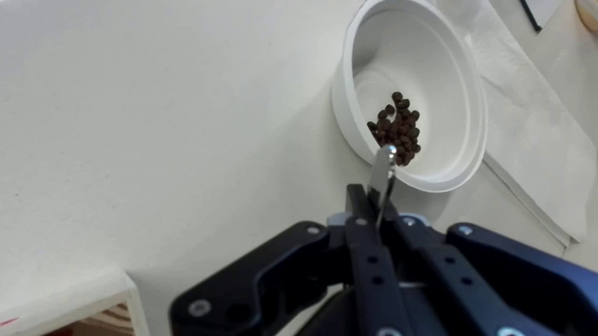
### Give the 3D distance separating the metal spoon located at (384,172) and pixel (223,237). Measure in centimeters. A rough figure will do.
approx 12 cm

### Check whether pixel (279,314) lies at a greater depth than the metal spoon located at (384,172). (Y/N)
N.

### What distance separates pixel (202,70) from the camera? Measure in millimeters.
223 mm from the camera.

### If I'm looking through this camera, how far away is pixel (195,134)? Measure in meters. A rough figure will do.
Around 0.21 m.

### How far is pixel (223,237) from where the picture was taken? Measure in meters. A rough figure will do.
0.21 m or so.

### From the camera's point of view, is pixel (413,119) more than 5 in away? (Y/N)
Y.

